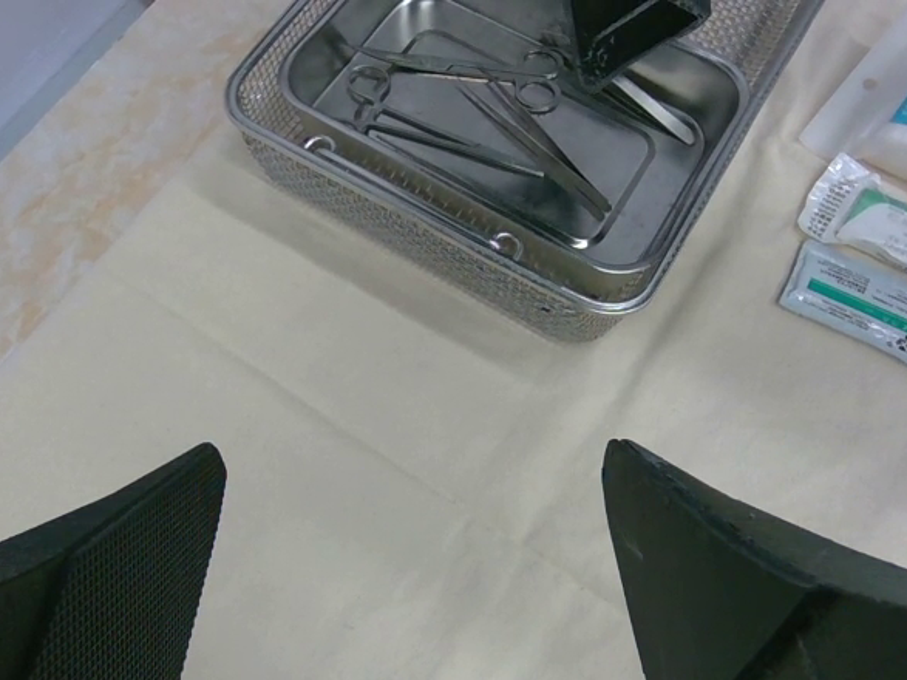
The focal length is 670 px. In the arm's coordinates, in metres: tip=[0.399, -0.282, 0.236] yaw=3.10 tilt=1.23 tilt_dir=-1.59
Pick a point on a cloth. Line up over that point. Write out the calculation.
Cloth: at (413, 614)
Where the gripper would land: (434, 552)
Gap right in the picture ≈ -0.011 m
Gap up in the picture ≈ -0.030 m
Picture right, in the arm's axes = (cos(yaw), sin(yaw)) = (cos(3.10), sin(3.10)) = (-0.999, 0.042)
Picture up, in the arm's axes = (-sin(yaw), cos(yaw)) = (-0.042, -0.999)
Move = gap right * picture right + gap up * picture up = -0.011 * (-0.999, 0.042) + (-0.030) * (-0.042, -0.999) = (0.012, 0.030) m
Goal = tip + move = (0.399, -0.282) + (0.012, 0.030) = (0.411, -0.252) m
Length of the move = sqrt(0.012^2 + 0.030^2) = 0.032 m
Lined up to begin with (within 0.02 m)? 0.032 >= 0.02, so no
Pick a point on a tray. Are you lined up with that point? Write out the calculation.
Tray: at (404, 231)
Where the gripper would land: (434, 552)
Gap right in the picture ≈ -0.013 m
Gap up in the picture ≈ 0.158 m
Picture right, in the arm's axes = (cos(yaw), sin(yaw)) = (cos(3.10), sin(3.10)) = (-0.999, 0.042)
Picture up, in the arm's axes = (-sin(yaw), cos(yaw)) = (-0.042, -0.999)
Move = gap right * picture right + gap up * picture up = -0.013 * (-0.999, 0.042) + 0.158 * (-0.042, -0.999) = (0.006, -0.158) m
Goal = tip + move = (0.399, -0.282) + (0.006, -0.158) = (0.405, -0.440) m
Length of the move = sqrt(0.006^2 + (-0.158)^2) = 0.158 m
Lined up (within 0.02 m)? 0.158 >= 0.02, so no
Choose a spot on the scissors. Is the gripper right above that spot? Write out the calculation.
Scissors: at (535, 85)
Where the gripper would land: (434, 552)
Gap right in the picture ≈ 0.068 m
Gap up in the picture ≈ 0.288 m
Picture right, in the arm's axes = (cos(yaw), sin(yaw)) = (cos(3.10), sin(3.10)) = (-0.999, 0.042)
Picture up, in the arm's axes = (-sin(yaw), cos(yaw)) = (-0.042, -0.999)
Move = gap right * picture right + gap up * picture up = 0.068 * (-0.999, 0.042) + 0.288 * (-0.042, -0.999) = (-0.080, -0.285) m
Goal = tip + move = (0.399, -0.282) + (-0.080, -0.285) = (0.319, -0.567) m
Length of the move = sqrt((-0.080)^2 + (-0.285)^2) = 0.296 m
Lined up (within 0.02 m)? 0.296 >= 0.02, so no
